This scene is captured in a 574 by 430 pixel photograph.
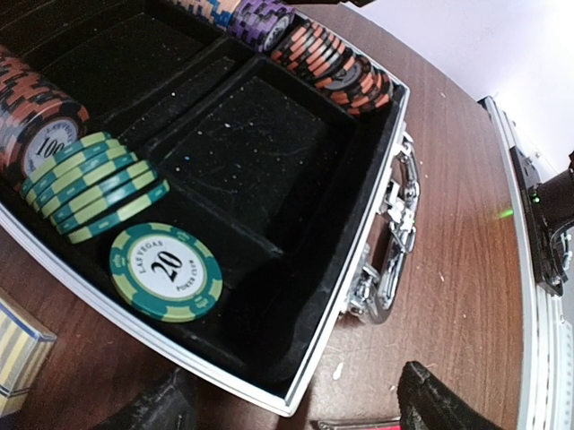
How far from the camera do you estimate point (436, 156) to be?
0.23 meters

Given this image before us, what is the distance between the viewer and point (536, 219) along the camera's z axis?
265 millimetres

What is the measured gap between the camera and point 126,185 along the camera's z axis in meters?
0.08

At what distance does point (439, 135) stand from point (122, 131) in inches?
9.79

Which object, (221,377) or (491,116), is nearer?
(221,377)

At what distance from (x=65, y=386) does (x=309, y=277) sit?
3.99 inches

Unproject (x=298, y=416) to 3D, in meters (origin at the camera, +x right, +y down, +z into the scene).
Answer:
(0.001, 0.079, 0.107)

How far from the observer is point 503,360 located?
172 mm

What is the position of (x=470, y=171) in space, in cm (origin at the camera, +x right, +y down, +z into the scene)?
(16.3, -4.9, 24.6)

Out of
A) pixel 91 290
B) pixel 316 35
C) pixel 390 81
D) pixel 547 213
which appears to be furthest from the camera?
pixel 547 213

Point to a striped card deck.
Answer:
(18, 354)

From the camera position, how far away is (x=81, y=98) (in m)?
0.11

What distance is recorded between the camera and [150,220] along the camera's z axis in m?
0.10

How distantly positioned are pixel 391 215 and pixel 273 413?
0.11 m

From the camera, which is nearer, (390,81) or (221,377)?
(221,377)

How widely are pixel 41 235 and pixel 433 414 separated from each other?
125mm

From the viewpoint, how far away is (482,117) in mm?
329

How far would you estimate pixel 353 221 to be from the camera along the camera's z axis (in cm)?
11.7
